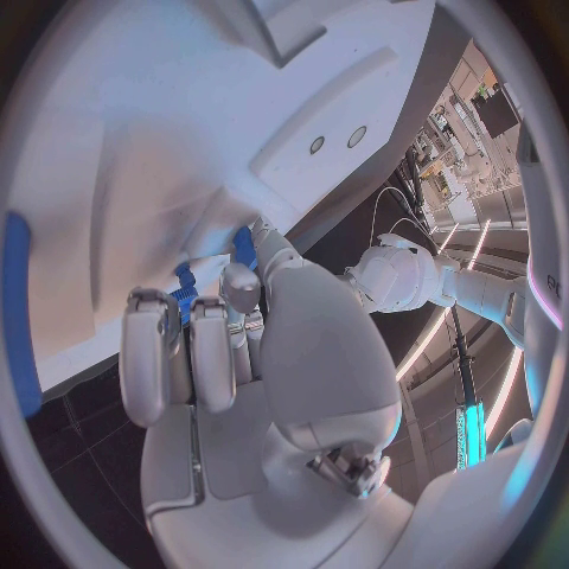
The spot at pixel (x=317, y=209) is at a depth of 25cm.
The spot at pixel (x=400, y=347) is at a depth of 105cm.
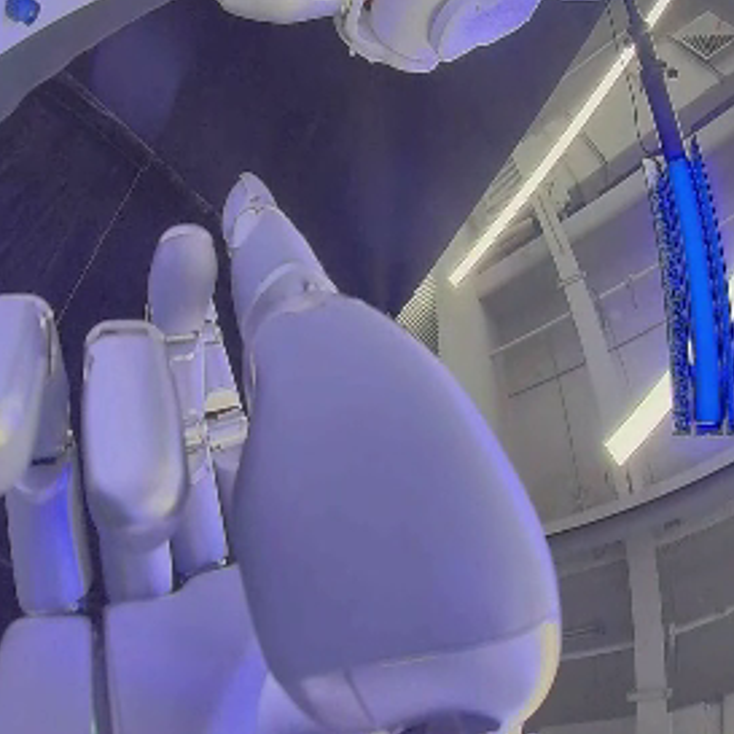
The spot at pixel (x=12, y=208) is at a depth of 44cm.
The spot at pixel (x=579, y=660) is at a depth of 186cm.
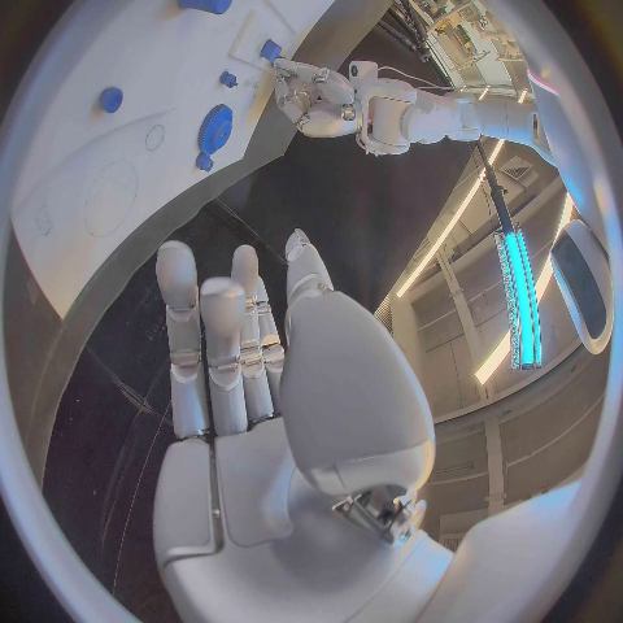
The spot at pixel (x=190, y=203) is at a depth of 25cm.
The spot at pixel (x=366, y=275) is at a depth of 129cm.
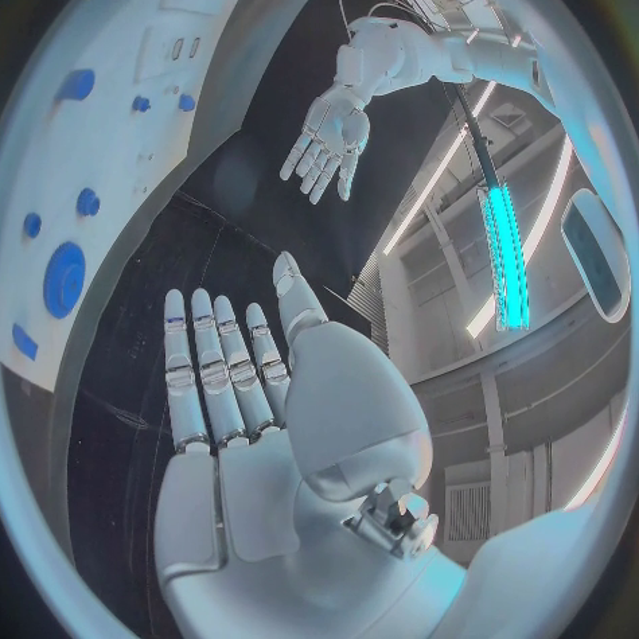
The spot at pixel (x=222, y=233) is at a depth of 74cm.
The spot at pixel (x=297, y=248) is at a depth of 106cm.
